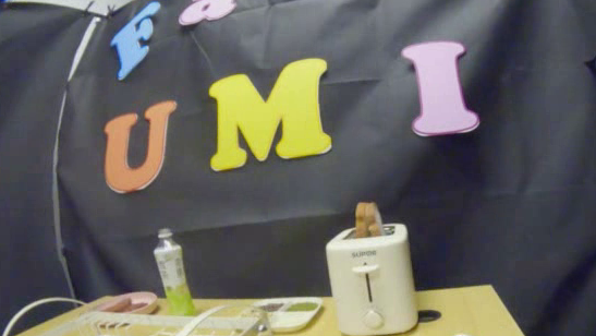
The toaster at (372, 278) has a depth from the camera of 18.5 inches.
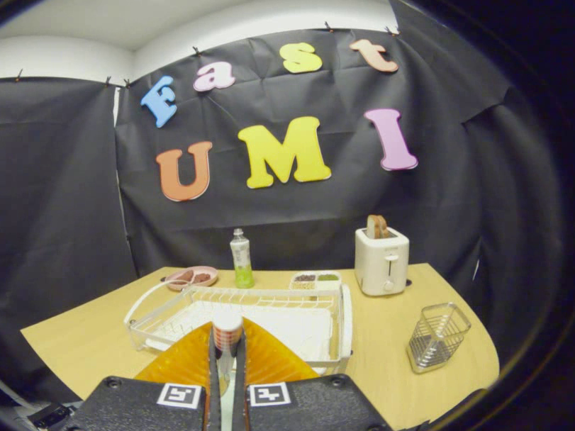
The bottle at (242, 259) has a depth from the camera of 28.2 inches.
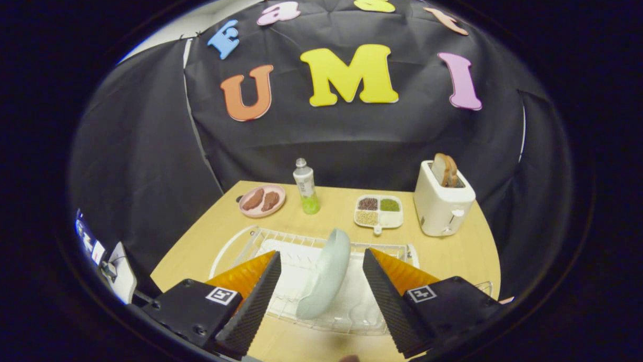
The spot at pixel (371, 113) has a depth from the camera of 24.1 inches.
